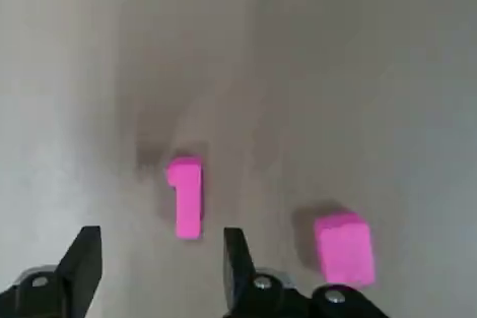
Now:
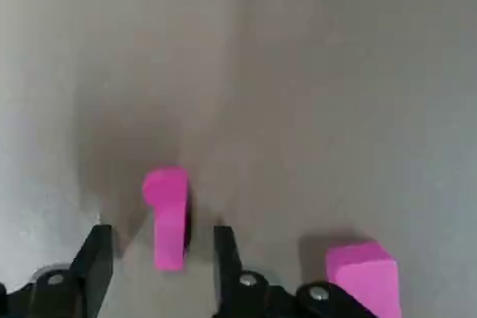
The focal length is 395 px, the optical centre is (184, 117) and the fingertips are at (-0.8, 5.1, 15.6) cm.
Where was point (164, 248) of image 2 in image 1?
[183, 221]
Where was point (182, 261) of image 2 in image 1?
[198, 230]
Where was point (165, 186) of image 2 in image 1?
[184, 169]
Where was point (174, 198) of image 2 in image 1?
[191, 181]
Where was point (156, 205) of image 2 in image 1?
[177, 187]
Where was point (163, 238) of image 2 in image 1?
[182, 213]
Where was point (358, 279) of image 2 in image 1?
[337, 241]
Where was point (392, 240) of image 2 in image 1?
[368, 211]
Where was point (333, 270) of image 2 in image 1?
[318, 234]
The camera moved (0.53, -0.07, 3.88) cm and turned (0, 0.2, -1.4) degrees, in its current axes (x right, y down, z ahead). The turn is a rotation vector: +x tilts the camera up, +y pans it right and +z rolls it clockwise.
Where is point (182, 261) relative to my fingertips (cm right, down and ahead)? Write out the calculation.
In image 1: (198, 230)
Lens distortion: small
Corrected for the turn = (198, 230) rotated by (0, -0.2, 1.4) degrees = (194, 230)
Shift in y = 230 - 261 = -31 px
Pixels from centre = 230 - 117 = 113 px
Depth = (focal length × move down - pixels from centre × move ahead) / shift = (395 × (-0.07) - 113 × 3.88) / (-31) = (-27.65 - 438.44) / (-31) = -466.09 / (-31) = 15.0 cm
Right of the camera = (x - centre x) × depth / focal length = (182 - 184) × 15.0 / 395 = -0.1 cm
Down from the camera = (y - centre y) × depth / focal length = (261 - 117) × 15.0 / 395 = 5.5 cm
From the fingertips = (right, down, depth) - fingertips = (-0.1, 5.5, 15.0) - (-0.8, 5.1, 15.6) = (0.7, 0.4, -0.6) cm
If I closed now, would that point be between the fingertips? yes
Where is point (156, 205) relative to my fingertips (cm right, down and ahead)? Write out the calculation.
In image 1: (177, 187)
Lens distortion: small
Corrected for the turn = (177, 187) rotated by (0, -0.2, 1.4) degrees = (174, 187)
Shift in x = 174 - 156 = 18 px
Pixels from centre = 174 - 184 = -10 px
Depth = (focal length × move right - pixels from centre × move ahead) / shift = (395 × 0.53 - (-10) × 3.88) / 18 = (209.35 - (-38.8)) / 18 = 248.15 / 18 = 13.8 cm
Right of the camera = (x - centre x) × depth / focal length = (156 - 184) × 13.8 / 395 = -1.0 cm
Down from the camera = (y - centre y) × depth / focal length = (205 - 117) × 13.8 / 395 = 3.1 cm
From the fingertips = (right, down, depth) - fingertips = (-1.0, 3.1, 13.8) - (-0.8, 5.1, 15.6) = (-0.2, -2.0, -1.8) cm
If I closed now, would that point be between the fingertips? no
